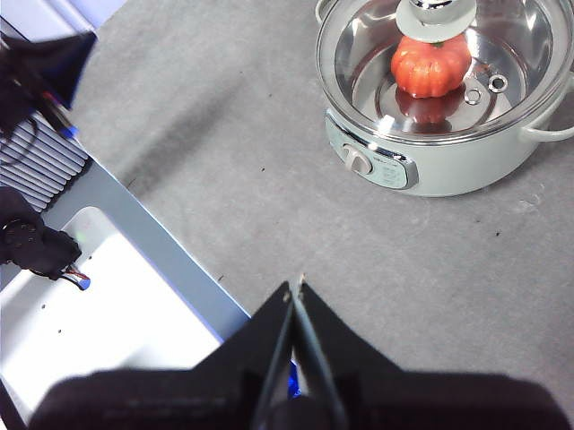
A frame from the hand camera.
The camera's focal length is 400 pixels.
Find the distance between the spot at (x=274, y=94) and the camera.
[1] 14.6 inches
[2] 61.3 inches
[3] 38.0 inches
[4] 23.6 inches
4
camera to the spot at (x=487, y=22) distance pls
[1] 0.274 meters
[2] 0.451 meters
2
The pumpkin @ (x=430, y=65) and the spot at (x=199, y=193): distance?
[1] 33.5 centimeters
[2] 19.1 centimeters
1
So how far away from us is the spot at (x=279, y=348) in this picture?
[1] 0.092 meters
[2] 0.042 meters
1
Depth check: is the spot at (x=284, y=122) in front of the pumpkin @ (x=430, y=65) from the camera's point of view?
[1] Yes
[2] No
2
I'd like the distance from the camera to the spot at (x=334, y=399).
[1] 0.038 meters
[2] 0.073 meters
2
